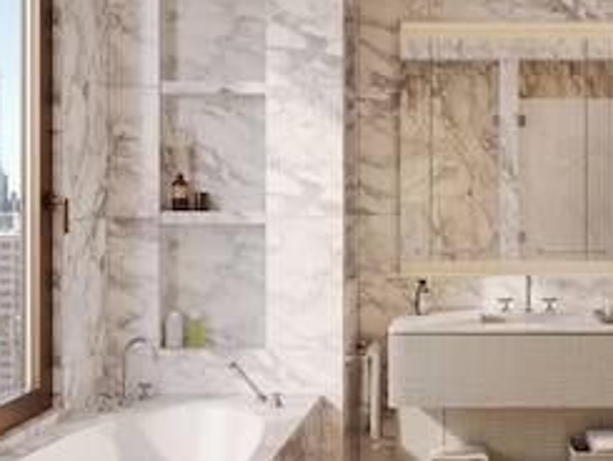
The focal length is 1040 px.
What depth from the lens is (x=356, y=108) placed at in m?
4.55

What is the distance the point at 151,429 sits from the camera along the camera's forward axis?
4.09 m

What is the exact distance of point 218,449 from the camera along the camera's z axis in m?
4.09

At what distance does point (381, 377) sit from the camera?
459 centimetres

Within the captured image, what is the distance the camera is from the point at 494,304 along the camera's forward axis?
15.0 feet

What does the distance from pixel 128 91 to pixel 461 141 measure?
1.40m

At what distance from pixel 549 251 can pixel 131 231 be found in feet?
5.74

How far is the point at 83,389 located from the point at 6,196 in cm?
88

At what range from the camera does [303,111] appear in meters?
4.19

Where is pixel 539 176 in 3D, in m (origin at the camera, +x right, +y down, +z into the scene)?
(1.01, -0.23, 4.46)

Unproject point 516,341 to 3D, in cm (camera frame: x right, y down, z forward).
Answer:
(83, 44, 408)

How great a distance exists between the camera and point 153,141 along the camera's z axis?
14.3 feet

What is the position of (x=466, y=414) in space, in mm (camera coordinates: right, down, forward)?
(688, 790, 4489)

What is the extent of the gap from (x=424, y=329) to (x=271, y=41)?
51.1 inches

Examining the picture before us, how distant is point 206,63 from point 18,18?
2.87ft

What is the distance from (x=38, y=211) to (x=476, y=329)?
1.69 meters

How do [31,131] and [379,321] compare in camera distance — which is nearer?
[31,131]

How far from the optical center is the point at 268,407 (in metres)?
4.13

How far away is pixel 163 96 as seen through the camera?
448 centimetres
